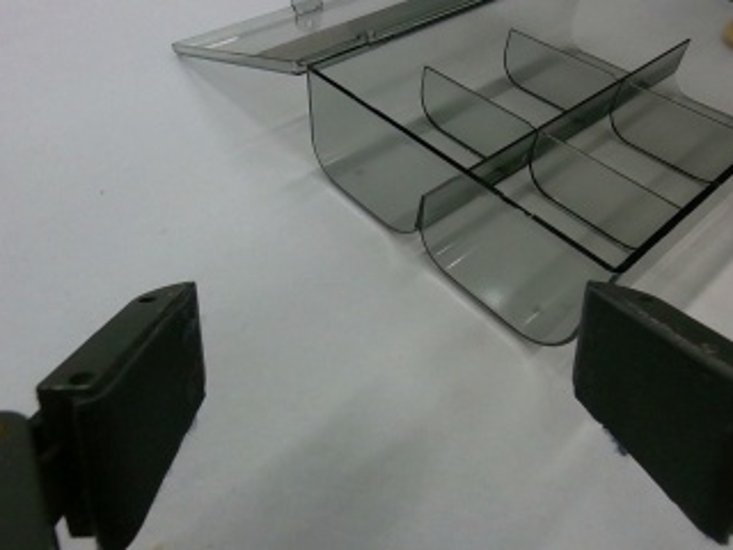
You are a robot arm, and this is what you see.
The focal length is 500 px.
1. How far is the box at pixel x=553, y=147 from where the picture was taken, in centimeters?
18.4
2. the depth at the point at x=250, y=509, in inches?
4.8
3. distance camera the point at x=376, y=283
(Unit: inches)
6.8
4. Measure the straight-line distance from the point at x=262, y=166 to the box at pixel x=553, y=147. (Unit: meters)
0.116
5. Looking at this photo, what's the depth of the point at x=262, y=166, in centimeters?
21.1
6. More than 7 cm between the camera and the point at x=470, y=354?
Yes
